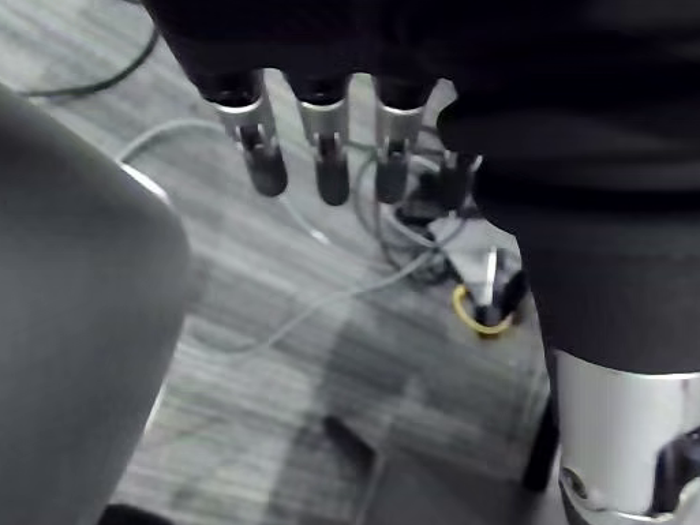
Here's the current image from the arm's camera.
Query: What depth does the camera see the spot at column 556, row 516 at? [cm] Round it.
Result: around 39 centimetres
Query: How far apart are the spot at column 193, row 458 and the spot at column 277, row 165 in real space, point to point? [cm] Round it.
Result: around 58 centimetres
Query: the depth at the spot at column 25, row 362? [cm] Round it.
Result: around 11 centimetres
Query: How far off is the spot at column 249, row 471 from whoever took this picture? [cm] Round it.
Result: around 61 centimetres
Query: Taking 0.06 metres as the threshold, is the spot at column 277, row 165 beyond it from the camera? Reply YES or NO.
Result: YES
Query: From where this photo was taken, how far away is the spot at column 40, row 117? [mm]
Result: around 133 millimetres
